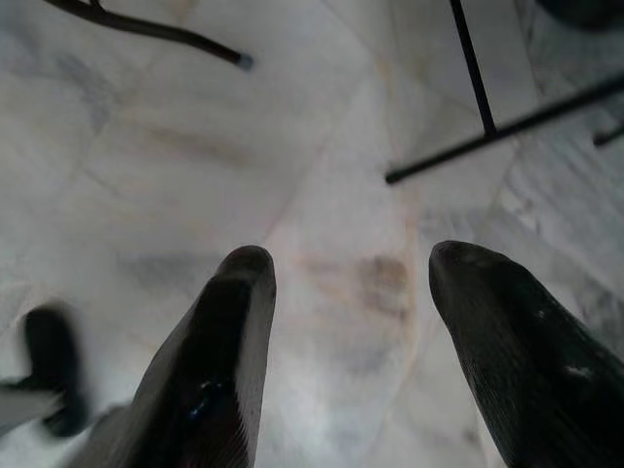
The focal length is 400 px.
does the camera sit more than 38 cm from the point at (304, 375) yes
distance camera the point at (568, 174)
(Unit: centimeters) 77.3 cm
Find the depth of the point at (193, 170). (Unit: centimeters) 65.0 cm
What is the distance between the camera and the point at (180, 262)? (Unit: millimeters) 631 mm
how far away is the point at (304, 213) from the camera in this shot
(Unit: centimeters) 66.8 cm
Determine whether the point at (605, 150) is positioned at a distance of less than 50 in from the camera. yes
